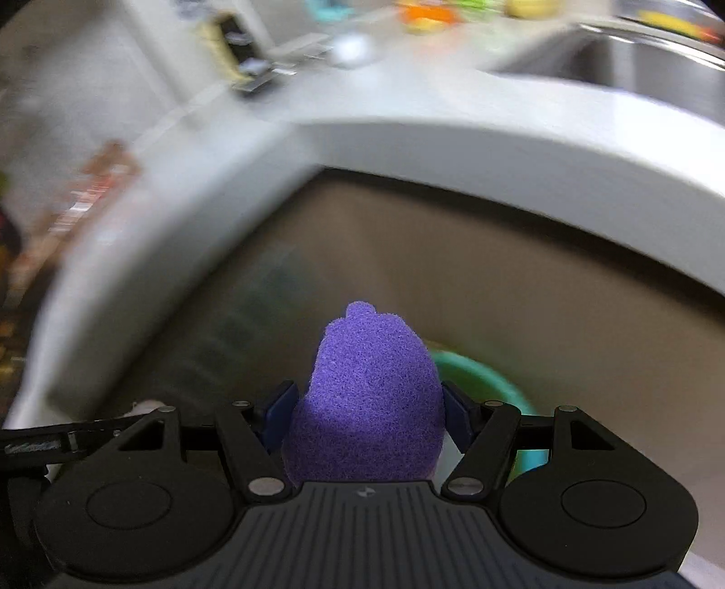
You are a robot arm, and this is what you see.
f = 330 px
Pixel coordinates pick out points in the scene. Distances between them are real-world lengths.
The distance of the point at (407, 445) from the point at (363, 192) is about 263 millimeters.
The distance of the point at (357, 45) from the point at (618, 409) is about 532 millimeters.
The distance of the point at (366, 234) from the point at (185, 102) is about 557 millimeters.
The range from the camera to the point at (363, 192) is 317 millimeters.
